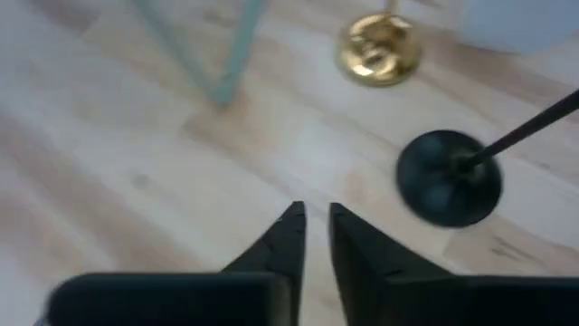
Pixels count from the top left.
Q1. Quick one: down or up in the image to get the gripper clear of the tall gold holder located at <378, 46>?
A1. down

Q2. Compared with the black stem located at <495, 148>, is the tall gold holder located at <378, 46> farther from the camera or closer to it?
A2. farther

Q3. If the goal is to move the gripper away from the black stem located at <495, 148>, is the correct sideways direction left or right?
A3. left

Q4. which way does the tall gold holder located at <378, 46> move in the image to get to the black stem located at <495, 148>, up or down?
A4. down

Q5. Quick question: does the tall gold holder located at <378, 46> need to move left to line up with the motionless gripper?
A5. yep

